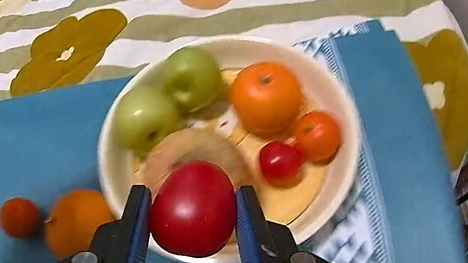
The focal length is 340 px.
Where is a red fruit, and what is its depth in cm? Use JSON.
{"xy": [194, 206], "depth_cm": 10.7}
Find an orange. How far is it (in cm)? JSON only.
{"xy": [267, 97], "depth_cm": 24.3}
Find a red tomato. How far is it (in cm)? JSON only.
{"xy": [282, 162], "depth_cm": 22.9}
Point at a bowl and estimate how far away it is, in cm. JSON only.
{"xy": [233, 52], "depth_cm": 30.7}
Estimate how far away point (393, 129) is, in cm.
24.5
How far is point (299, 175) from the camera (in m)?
0.244
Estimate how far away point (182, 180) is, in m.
0.117
